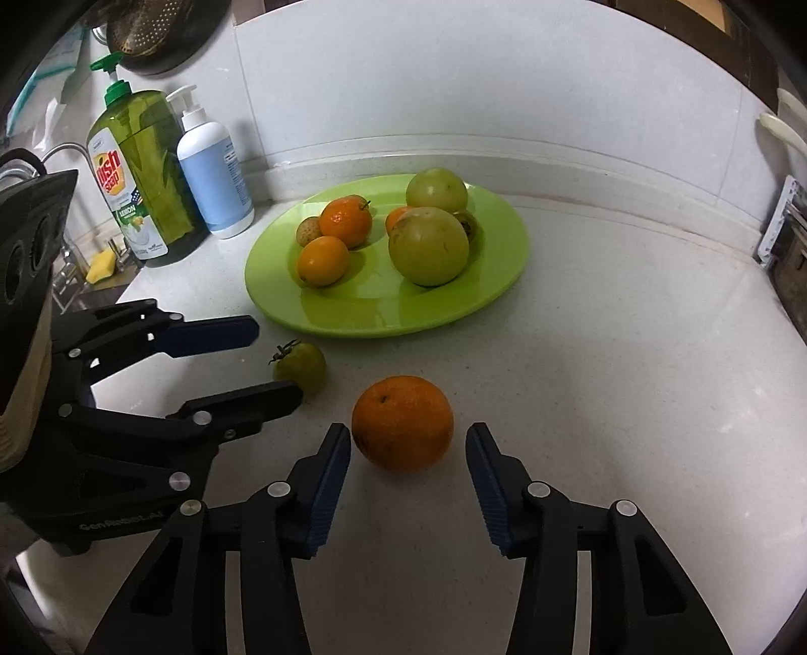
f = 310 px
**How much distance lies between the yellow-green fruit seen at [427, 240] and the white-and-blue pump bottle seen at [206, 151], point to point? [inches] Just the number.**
9.7

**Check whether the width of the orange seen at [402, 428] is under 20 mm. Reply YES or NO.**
NO.

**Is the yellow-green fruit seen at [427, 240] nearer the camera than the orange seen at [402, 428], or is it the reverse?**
orange

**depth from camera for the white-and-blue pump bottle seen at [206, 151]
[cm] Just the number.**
20.8

